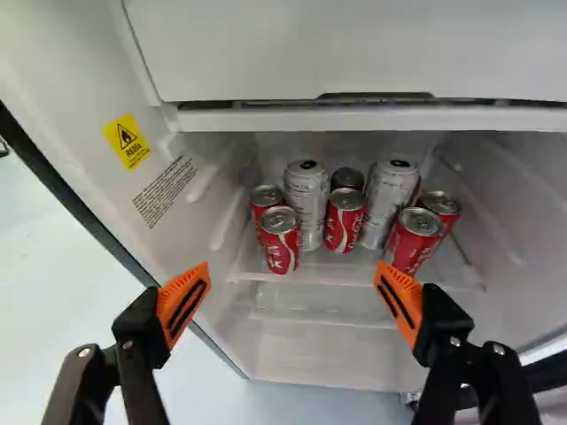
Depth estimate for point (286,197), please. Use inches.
approx. 12.1 inches
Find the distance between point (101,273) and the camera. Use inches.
approx. 32.1 inches
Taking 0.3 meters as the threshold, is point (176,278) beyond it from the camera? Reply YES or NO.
NO
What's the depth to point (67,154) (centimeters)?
approx. 11.5 centimeters
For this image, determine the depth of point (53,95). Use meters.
approx. 0.104 meters
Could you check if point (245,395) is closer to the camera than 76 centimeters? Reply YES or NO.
YES
